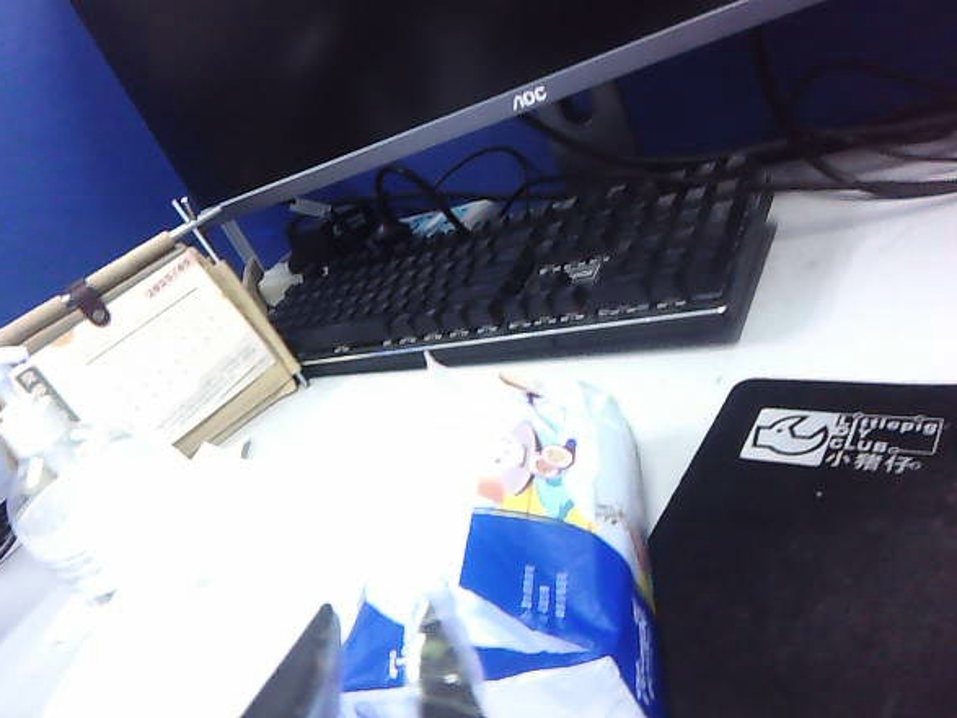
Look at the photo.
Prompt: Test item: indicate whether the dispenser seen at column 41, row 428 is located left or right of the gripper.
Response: Left.

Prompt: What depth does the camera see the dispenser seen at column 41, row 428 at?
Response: 41 cm.

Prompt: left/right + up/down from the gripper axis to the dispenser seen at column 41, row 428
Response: 22 cm to the left, then 18 cm down.

